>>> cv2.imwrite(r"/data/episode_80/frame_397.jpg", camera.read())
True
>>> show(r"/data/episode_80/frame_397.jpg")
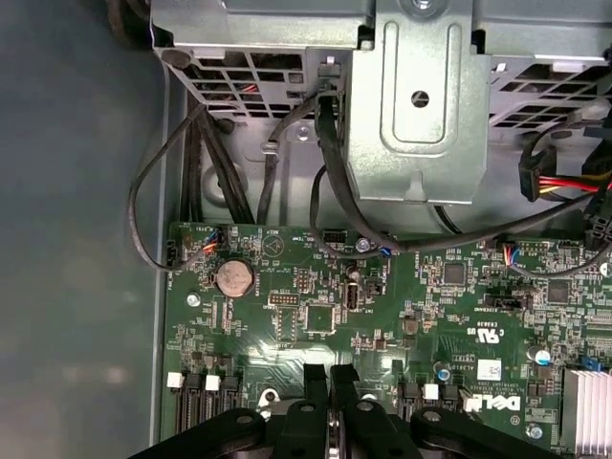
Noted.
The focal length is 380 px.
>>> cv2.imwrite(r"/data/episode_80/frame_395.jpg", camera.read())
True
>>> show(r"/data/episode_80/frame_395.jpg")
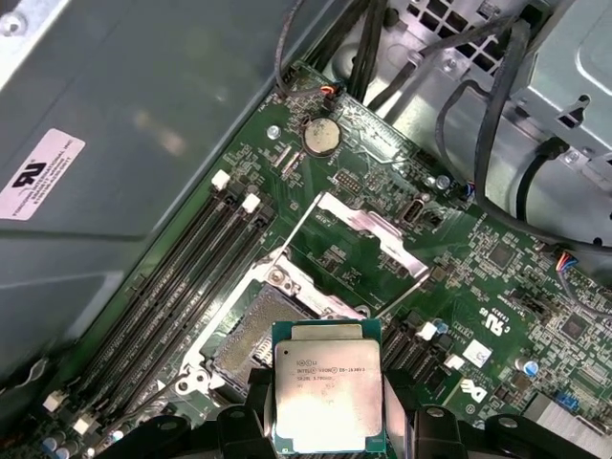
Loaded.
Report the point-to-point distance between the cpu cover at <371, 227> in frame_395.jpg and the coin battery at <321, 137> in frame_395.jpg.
5.8 cm
